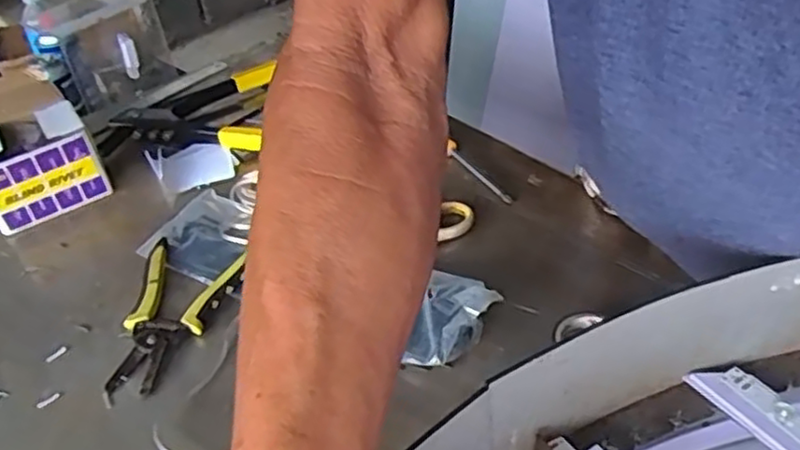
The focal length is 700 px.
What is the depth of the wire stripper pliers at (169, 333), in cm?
59.2
